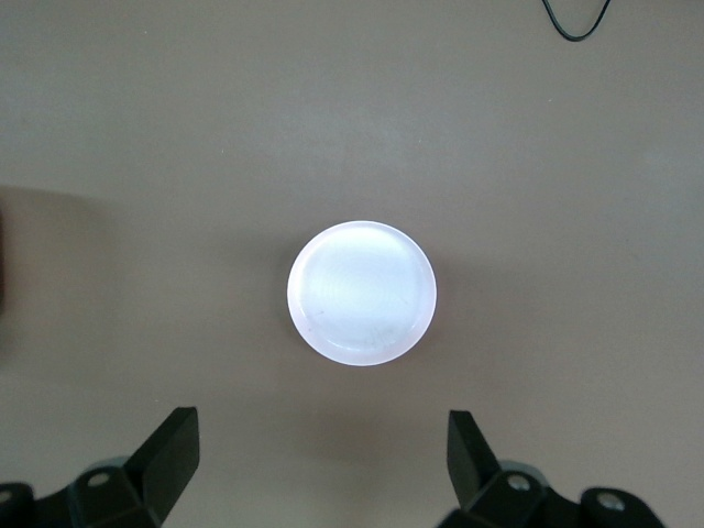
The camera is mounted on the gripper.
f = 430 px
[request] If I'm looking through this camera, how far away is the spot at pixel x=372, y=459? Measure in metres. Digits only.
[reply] 0.588
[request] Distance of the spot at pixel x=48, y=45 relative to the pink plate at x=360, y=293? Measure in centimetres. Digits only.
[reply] 48.4
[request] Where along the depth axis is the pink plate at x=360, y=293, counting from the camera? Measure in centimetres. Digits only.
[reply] 54.4
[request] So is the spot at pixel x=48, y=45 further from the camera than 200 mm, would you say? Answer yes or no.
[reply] Yes
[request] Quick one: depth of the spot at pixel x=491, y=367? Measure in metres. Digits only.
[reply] 0.562
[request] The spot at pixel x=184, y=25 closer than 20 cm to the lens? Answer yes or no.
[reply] No
